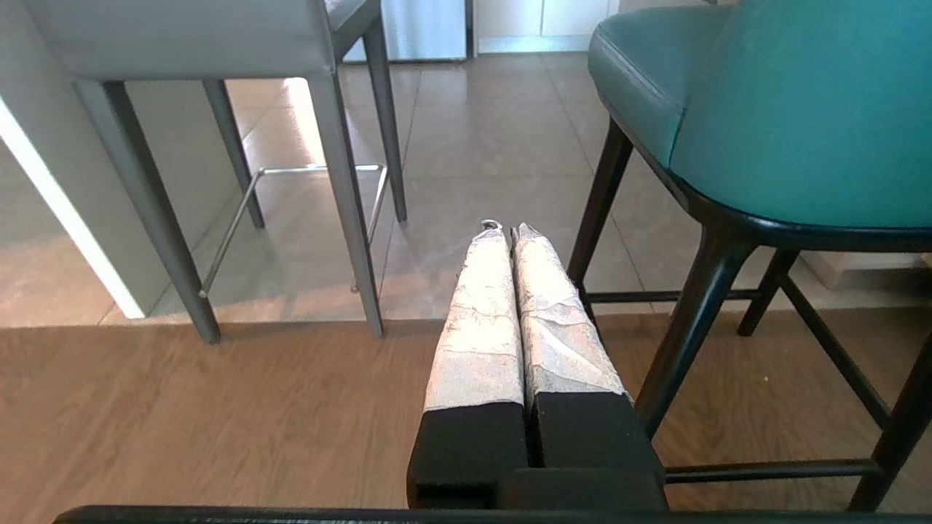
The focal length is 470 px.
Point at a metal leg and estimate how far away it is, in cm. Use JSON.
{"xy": [105, 97], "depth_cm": 66.2}
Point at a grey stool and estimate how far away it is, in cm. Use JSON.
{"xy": [208, 41], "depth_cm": 61.4}
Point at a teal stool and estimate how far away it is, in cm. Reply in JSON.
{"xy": [765, 93], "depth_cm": 29.8}
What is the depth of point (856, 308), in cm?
102.0
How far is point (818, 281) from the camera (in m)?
1.079
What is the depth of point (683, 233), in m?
1.235
